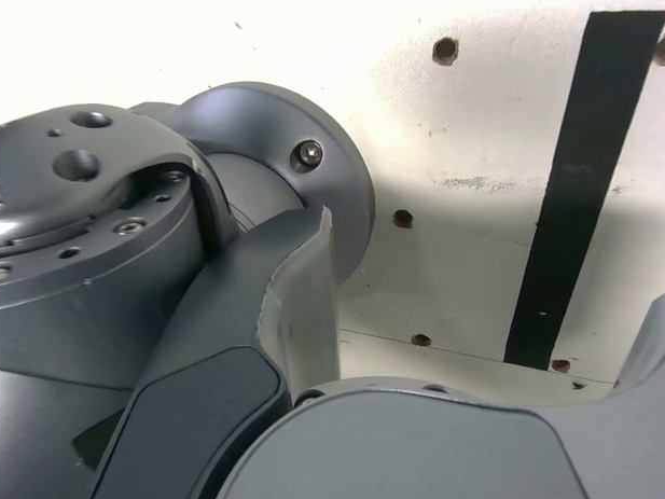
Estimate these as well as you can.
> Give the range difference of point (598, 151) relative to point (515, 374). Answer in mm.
about -65 millimetres
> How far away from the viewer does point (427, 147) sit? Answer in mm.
about 162 millimetres
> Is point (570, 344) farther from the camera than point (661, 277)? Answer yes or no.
yes
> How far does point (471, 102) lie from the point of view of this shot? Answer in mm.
about 149 millimetres
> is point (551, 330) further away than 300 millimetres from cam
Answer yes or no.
no
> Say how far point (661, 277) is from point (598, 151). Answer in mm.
about 58 millimetres
